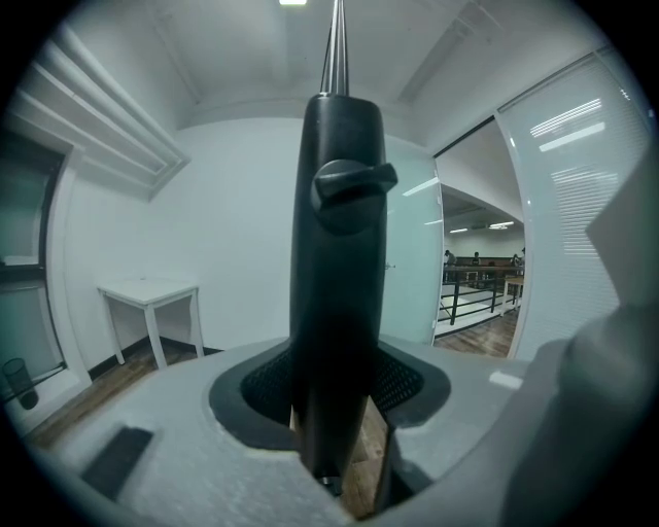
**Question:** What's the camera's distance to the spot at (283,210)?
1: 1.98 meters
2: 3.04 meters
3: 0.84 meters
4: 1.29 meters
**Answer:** 4

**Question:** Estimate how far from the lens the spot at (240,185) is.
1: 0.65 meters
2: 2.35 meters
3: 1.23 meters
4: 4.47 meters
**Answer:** 3

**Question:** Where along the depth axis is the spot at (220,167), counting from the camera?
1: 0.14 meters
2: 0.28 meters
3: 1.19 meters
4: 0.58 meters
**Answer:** 3

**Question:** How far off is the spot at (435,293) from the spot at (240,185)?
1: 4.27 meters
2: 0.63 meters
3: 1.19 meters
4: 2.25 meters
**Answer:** 4

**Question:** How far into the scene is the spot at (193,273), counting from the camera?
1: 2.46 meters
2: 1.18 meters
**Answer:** 2

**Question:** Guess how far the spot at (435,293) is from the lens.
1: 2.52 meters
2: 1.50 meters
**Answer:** 2

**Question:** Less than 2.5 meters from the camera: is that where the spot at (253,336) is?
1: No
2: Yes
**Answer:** 2

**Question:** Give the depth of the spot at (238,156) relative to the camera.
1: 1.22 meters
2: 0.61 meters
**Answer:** 1

